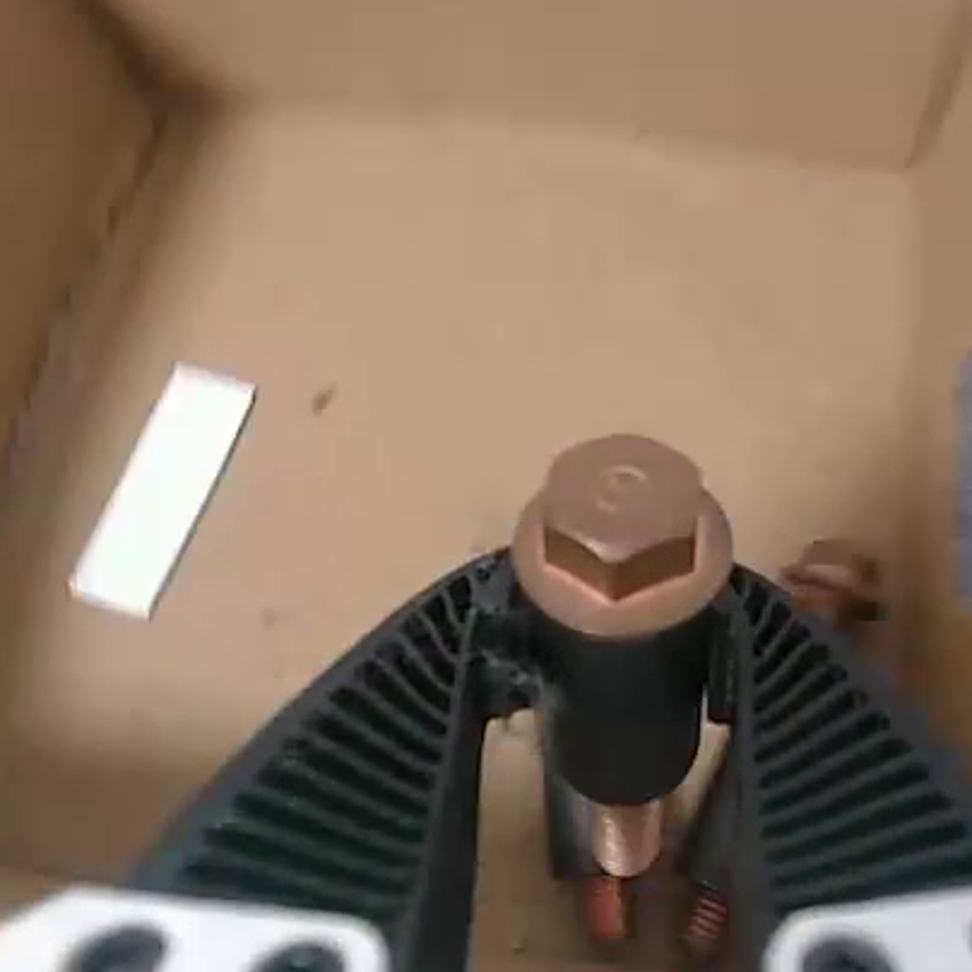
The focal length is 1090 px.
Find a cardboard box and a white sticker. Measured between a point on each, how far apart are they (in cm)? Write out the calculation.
Cardboard box: pixel (489, 280), depth ≈ 24.8 cm
White sticker: pixel (162, 489), depth ≈ 22.7 cm
Offset in the image plane ≈ 7.9 cm
Depth offset = 24.8 − 22.7 = 2.1 cm
Straight-line distance = √(offset in the image plane² + depth offset²) = √(7.9² + 2.1²) = 8.2 cm
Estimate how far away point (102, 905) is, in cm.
7.6
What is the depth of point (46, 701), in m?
0.210
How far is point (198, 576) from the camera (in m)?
0.220
